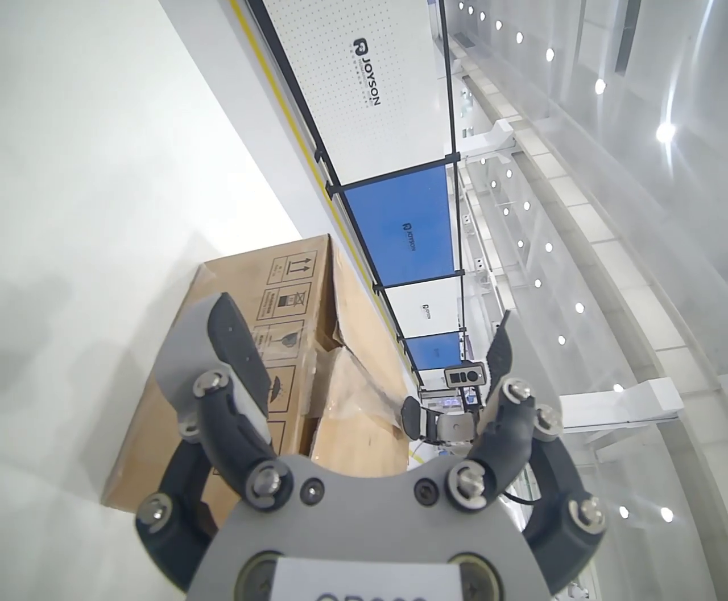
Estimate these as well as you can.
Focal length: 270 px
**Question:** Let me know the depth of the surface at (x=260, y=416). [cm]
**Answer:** 8.4 centimeters

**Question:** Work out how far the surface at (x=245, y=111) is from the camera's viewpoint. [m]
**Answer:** 1.447 meters

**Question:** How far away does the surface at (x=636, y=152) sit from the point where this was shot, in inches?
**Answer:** 165.9 inches

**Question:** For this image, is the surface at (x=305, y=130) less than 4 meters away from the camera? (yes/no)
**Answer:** yes

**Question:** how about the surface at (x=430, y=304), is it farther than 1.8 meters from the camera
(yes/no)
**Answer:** yes

